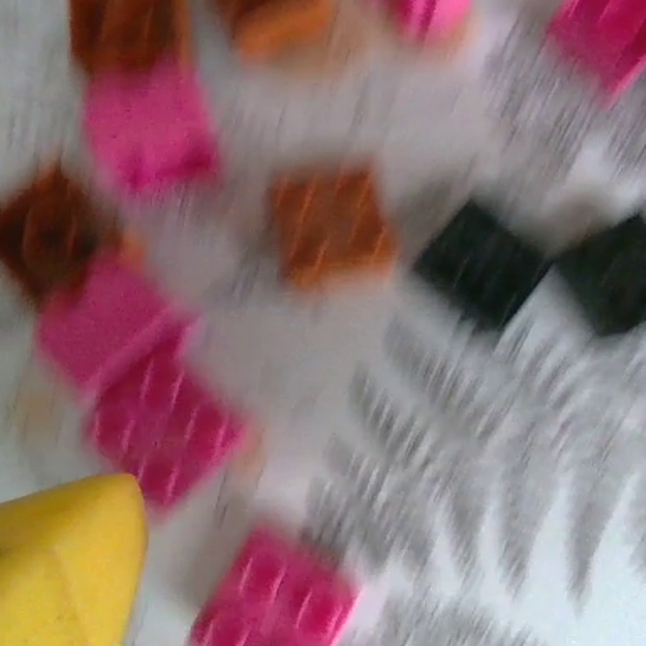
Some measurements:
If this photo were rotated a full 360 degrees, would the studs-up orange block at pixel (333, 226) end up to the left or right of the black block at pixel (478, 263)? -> left
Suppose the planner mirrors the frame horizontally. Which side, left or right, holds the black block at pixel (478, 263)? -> left
